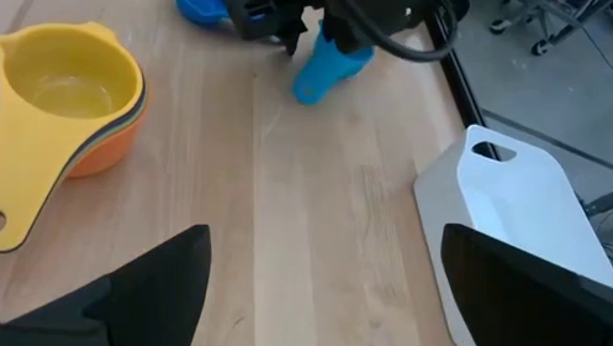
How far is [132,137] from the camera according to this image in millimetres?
251

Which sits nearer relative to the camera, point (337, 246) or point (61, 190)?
point (61, 190)

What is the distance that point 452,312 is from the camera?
1.098 ft

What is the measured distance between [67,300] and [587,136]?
389.9 centimetres

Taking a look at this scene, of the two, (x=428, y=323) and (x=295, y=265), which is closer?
(x=295, y=265)

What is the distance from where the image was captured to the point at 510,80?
3.06 metres

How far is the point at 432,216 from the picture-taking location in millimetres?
376

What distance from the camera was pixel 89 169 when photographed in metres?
0.24

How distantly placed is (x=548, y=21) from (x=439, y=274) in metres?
4.32

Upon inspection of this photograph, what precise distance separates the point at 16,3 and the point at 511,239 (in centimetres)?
50.2

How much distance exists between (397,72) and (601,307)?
48.6 centimetres

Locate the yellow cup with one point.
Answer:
[51, 103]

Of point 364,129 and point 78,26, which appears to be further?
point 364,129

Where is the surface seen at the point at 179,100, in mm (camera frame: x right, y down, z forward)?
(-103, -58, 317)

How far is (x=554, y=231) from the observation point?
40.2cm

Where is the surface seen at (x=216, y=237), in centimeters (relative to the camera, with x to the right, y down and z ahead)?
(-6.3, 4.5, 27.3)

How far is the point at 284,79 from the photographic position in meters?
0.40

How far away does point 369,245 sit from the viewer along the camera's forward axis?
343mm
